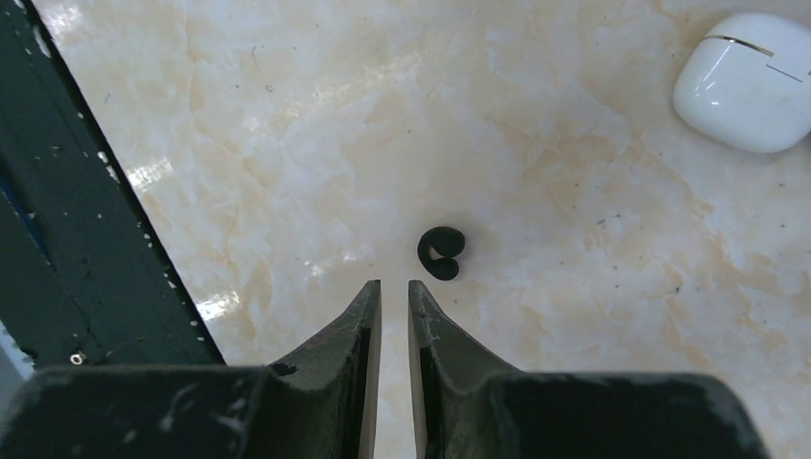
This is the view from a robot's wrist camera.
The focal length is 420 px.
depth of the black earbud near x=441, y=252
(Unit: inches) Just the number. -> 7.9
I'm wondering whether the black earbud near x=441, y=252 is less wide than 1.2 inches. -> Yes
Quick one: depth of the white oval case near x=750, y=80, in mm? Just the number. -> 153
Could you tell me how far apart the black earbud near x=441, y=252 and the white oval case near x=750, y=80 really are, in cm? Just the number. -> 13.9
